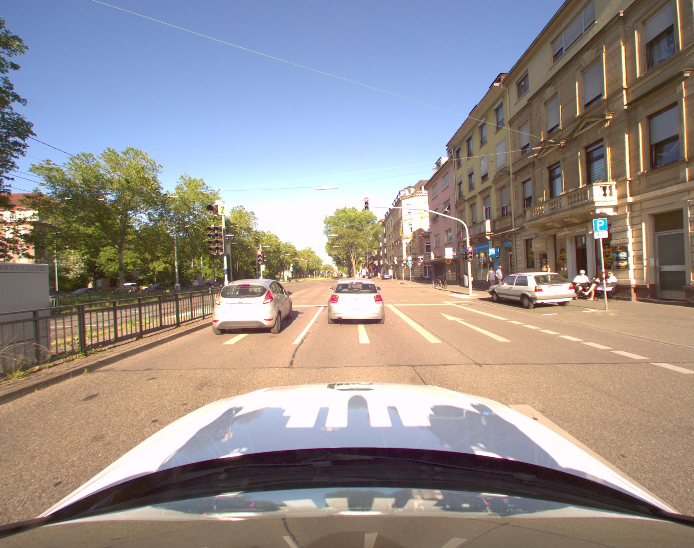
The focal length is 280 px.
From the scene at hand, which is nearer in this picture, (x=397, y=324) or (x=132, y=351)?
(x=132, y=351)

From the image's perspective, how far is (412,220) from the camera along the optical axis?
52.7 m

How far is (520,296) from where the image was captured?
11912 mm

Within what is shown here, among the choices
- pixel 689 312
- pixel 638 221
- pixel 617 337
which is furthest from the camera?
pixel 638 221

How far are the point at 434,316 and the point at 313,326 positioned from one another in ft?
14.8

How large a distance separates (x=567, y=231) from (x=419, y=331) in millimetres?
11862

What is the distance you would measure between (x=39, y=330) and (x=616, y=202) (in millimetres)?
17937

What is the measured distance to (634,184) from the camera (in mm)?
11248

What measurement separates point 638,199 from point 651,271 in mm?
2778

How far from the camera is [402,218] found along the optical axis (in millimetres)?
54249

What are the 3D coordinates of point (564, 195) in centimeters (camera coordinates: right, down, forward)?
(1026, -363, 1338)

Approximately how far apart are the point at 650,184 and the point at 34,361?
1811 cm

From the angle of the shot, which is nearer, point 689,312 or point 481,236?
point 689,312

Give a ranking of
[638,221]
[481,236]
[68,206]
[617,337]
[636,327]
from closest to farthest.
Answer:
[617,337], [636,327], [638,221], [481,236], [68,206]

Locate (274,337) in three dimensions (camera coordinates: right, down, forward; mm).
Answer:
(-1825, 1568, 7116)

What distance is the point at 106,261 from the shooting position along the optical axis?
5012 cm

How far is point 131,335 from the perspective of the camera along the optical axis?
274 inches

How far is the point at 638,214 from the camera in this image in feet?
36.4

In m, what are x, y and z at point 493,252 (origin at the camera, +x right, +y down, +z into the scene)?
(10.95, -1.57, 21.17)

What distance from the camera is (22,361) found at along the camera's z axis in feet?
14.2

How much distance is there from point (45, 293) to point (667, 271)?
17.8m

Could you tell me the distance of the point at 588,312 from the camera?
9791 millimetres

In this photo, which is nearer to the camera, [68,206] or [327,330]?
[327,330]
